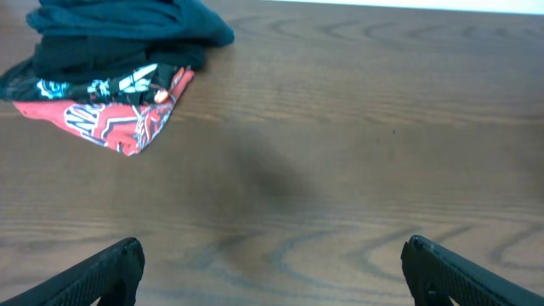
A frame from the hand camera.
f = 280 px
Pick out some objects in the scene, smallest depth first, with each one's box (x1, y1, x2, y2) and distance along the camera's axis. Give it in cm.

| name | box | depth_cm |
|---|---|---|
| dark teal cloth | [26, 0, 234, 47] | 36.6 |
| black patterned cloth | [0, 60, 179, 105] | 39.4 |
| red printed cloth | [14, 68, 194, 156] | 40.2 |

